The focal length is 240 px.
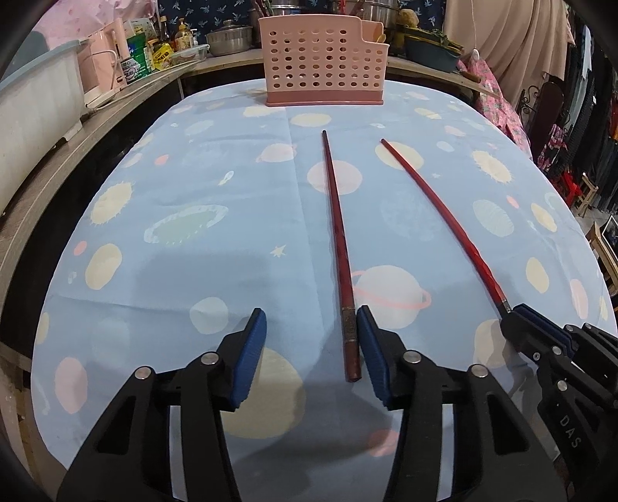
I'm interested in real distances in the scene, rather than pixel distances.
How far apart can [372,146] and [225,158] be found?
0.503 feet

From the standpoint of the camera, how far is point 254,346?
9.6 centimetres

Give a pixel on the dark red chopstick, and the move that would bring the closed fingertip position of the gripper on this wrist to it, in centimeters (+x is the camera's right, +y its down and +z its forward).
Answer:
[338, 247], offset (1.8, -3.7, 2.1)

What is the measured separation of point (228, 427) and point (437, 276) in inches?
5.99

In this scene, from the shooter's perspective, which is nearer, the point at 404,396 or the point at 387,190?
the point at 404,396

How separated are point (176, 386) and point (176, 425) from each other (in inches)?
2.21

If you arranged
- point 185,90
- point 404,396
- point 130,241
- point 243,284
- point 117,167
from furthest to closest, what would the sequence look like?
1. point 185,90
2. point 117,167
3. point 130,241
4. point 243,284
5. point 404,396

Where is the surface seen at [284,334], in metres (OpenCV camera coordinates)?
(-0.014, 0.045, 0.121)

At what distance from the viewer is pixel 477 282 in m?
0.14

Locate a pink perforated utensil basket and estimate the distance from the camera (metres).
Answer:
[324,62], 0.256 metres

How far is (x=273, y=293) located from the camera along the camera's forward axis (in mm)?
135

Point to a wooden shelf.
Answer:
(115,104)

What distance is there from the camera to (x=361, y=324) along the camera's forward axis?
109 millimetres

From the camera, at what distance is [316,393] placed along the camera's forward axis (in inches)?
4.04

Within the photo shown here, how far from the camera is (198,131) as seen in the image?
0.867ft

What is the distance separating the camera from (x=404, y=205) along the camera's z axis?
176mm

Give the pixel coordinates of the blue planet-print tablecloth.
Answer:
[192,185]

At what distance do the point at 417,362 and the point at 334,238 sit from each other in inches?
3.96

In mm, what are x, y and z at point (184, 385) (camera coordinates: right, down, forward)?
(-41, 44, 60)

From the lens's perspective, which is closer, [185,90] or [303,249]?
[303,249]

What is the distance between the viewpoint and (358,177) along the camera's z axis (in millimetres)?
196
